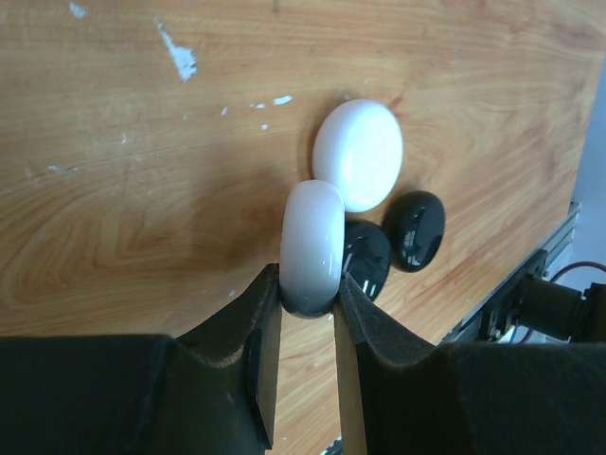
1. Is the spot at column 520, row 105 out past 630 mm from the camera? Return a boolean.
false
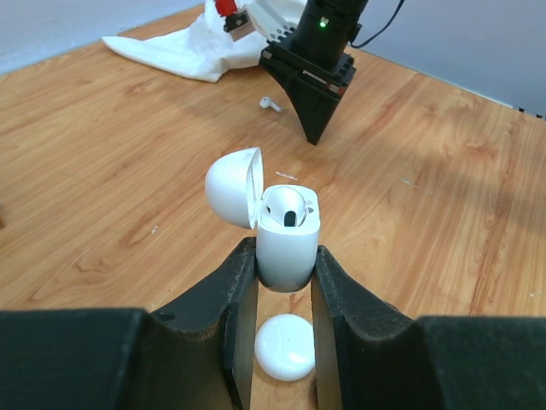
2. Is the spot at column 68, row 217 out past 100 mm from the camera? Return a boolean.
true
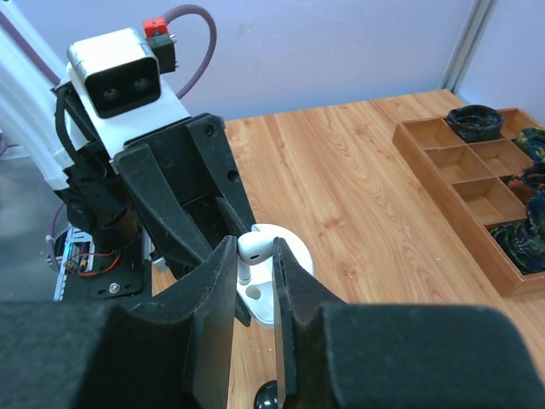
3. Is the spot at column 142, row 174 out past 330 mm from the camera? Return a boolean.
false
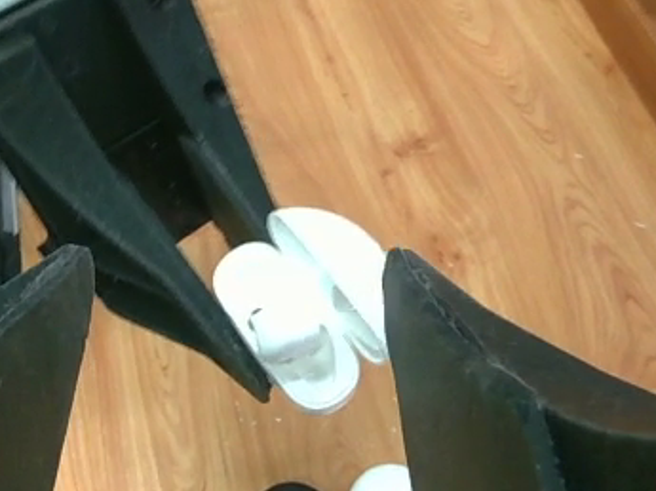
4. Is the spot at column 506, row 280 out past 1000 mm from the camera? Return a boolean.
false
